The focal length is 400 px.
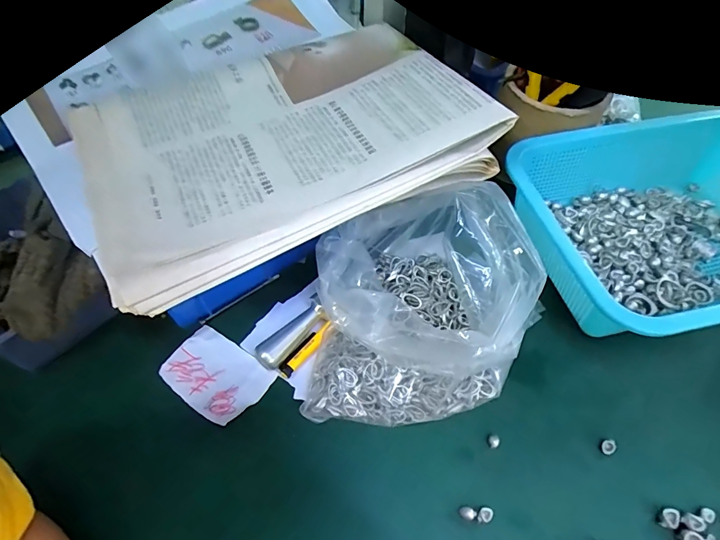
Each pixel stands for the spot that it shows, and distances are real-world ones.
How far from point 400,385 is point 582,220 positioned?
0.248 meters

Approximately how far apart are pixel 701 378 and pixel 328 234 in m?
0.314

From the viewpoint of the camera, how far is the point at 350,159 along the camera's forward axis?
0.275 meters

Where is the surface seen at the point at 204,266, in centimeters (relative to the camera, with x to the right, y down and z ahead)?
(-9.2, -0.2, 23.7)

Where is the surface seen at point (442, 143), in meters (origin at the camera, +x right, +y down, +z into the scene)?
(0.055, -0.085, 0.269)

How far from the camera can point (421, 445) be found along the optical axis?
0.925 feet

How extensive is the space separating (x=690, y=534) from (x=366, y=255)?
277 mm

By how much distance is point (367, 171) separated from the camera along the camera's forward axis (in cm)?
26.7

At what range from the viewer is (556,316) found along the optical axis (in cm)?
34.2

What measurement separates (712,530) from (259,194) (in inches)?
14.12

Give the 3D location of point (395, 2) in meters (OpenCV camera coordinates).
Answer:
(0.033, -0.243, 0.366)

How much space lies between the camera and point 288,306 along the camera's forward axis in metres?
0.344

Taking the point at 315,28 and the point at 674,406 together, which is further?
the point at 315,28

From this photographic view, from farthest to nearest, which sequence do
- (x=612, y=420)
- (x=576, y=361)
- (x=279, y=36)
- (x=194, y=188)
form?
1. (x=279, y=36)
2. (x=576, y=361)
3. (x=612, y=420)
4. (x=194, y=188)

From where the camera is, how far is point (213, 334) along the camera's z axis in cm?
32.3

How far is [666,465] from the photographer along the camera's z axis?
0.907ft

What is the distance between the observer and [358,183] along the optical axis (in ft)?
0.862

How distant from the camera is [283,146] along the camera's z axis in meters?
0.287

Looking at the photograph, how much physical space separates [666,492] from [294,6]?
0.495 metres

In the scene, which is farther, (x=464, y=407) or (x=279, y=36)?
(x=279, y=36)

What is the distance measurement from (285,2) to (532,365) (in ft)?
1.301

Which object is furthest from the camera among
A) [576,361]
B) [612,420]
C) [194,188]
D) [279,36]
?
[279,36]

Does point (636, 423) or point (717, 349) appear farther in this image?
point (717, 349)
